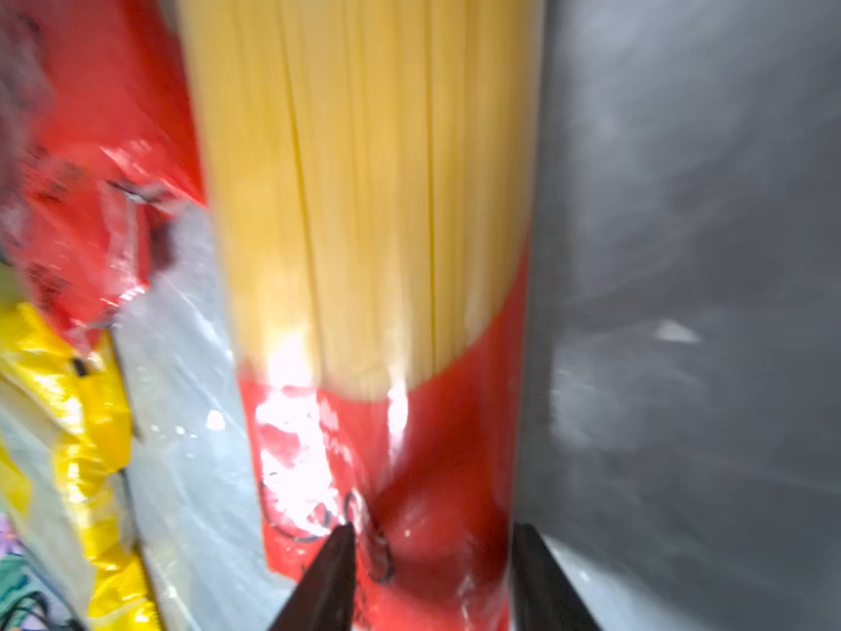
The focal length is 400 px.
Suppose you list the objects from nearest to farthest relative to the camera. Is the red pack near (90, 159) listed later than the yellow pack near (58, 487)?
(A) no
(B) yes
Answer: A
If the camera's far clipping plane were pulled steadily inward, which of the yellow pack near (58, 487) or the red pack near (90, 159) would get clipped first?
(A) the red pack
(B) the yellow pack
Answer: B
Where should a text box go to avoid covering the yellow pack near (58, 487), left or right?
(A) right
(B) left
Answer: A
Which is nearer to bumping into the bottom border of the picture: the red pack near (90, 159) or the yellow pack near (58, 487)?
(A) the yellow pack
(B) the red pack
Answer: A
